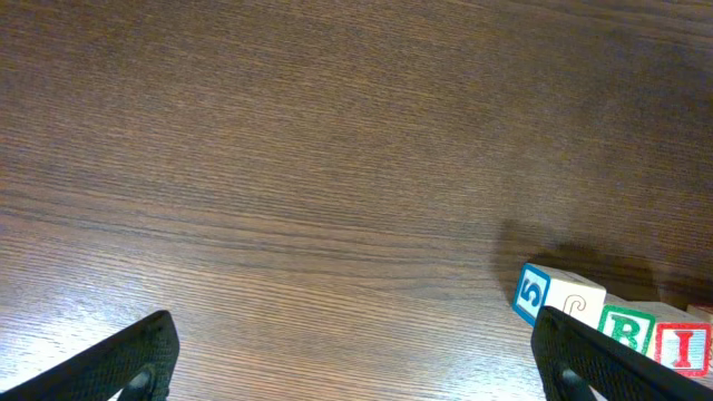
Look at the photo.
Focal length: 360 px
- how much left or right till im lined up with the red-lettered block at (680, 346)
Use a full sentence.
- Relative to the jaws, the side-to-side position of the red-lettered block at (680, 346) is 16.9 centimeters to the right.
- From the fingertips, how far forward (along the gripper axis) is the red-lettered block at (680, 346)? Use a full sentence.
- The remaining forward travel before the fingers are even with the red-lettered block at (680, 346) is 6.5 centimeters.
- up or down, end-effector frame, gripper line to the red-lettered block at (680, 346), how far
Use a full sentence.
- To line the gripper up with the red-lettered block at (680, 346) in its own frame, it must move 7.9 centimeters down.
